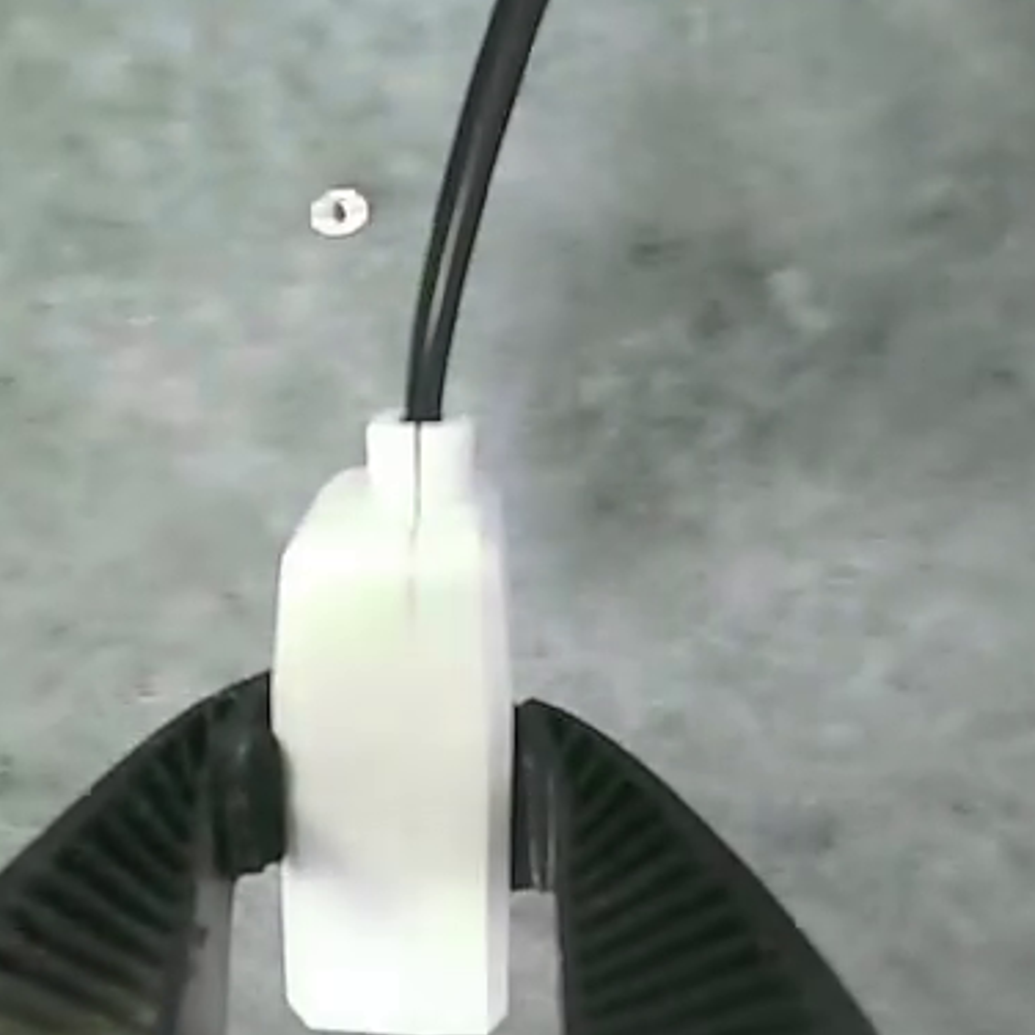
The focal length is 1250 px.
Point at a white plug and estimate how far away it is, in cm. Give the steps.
Position in the image: (392, 662)
Edges: (393, 417), (393, 1033)
Size in the image = 1033 - 417 = 616 px
Physical size ≈ 6.4 cm
Depth = focal length * physical size / size in the image = 1250 * 6.4 / 616 = 13.0 cm
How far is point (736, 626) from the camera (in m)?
0.183
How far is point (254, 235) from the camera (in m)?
0.165
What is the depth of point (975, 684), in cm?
18.6
